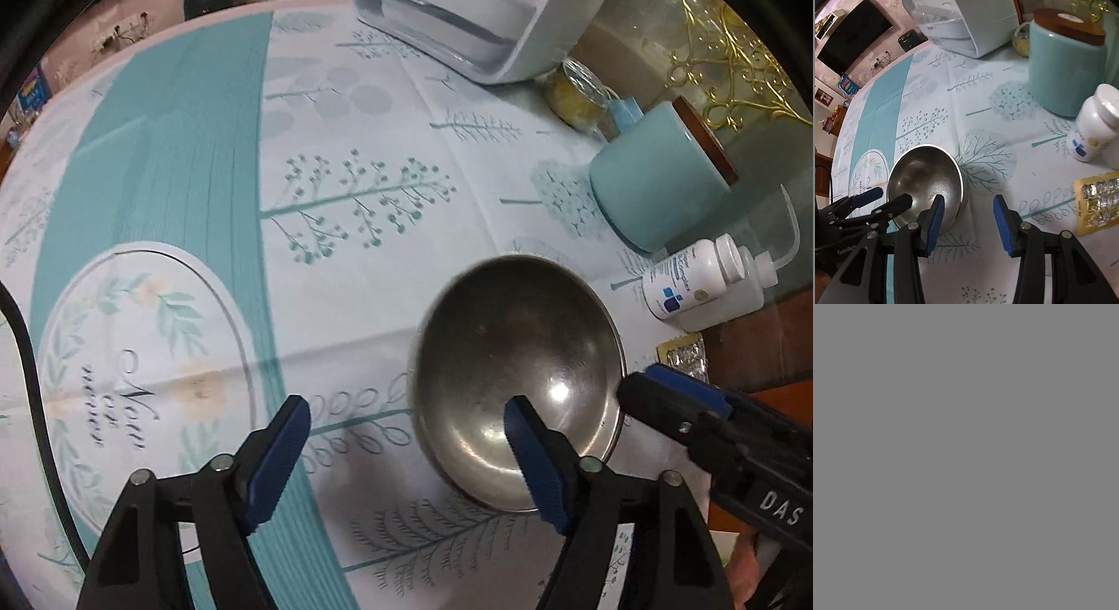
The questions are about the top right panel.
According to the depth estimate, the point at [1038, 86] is 17 centimeters from the camera.
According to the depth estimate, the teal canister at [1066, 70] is 11 centimeters from the camera.
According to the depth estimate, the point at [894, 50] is 133 centimeters from the camera.
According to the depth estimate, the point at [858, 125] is 39 centimeters from the camera.
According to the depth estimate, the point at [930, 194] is 17 centimeters from the camera.
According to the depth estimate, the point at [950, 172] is 16 centimeters from the camera.
